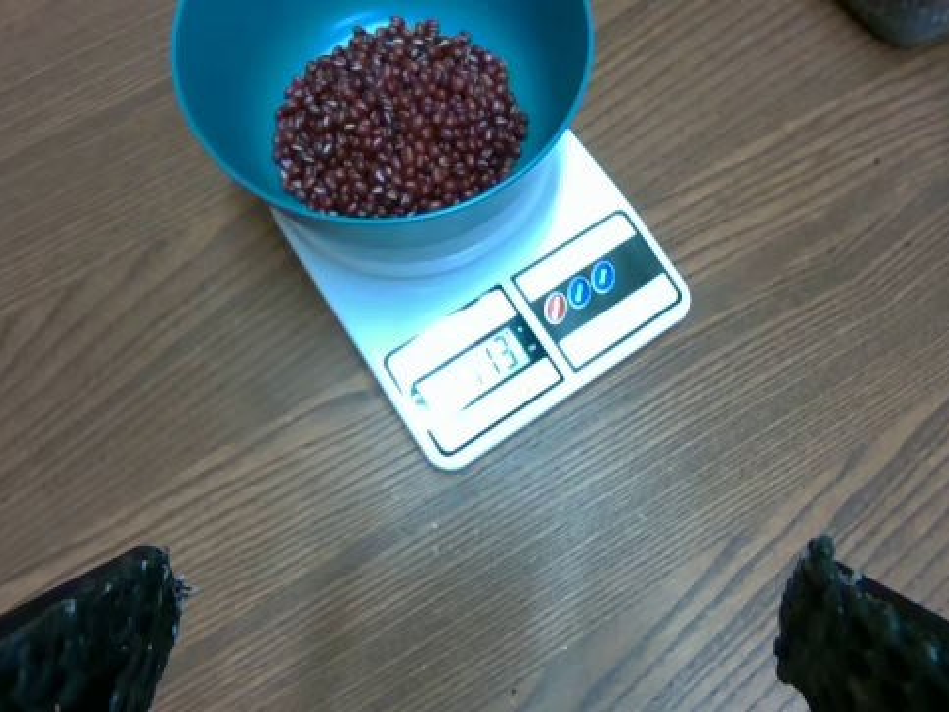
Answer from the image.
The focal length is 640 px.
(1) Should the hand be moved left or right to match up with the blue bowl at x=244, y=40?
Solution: Left
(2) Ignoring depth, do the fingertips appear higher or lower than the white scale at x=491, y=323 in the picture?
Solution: Lower
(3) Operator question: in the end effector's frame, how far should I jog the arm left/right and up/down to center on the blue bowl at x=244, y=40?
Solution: Left by 11.1 centimeters and up by 7.4 centimeters
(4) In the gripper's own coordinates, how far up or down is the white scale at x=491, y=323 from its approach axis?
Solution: Down by 5.0 centimeters
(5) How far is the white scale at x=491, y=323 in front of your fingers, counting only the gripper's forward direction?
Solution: 21.5 centimeters
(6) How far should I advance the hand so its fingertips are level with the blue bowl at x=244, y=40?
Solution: 24.8 centimeters
